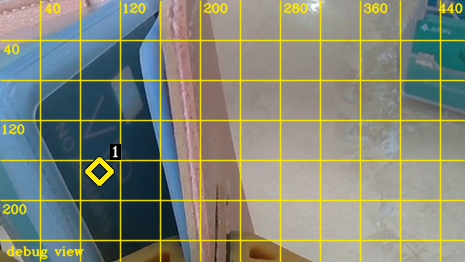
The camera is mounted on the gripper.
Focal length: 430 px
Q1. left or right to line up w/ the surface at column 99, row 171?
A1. Relative to my fingers, the surface at column 99, row 171 is on my left.

